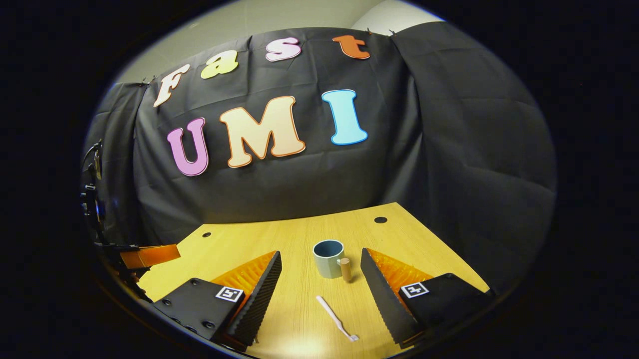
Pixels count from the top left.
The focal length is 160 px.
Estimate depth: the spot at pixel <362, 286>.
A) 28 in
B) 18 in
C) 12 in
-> C)
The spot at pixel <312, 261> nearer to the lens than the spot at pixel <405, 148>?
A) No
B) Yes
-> B)
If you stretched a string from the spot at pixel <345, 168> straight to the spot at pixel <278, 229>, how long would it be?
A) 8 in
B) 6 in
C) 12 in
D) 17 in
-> D)
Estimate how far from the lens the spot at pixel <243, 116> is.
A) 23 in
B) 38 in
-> A)
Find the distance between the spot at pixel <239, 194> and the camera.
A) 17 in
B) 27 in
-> B)
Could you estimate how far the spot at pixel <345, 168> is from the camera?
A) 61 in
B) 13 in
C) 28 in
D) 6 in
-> C)
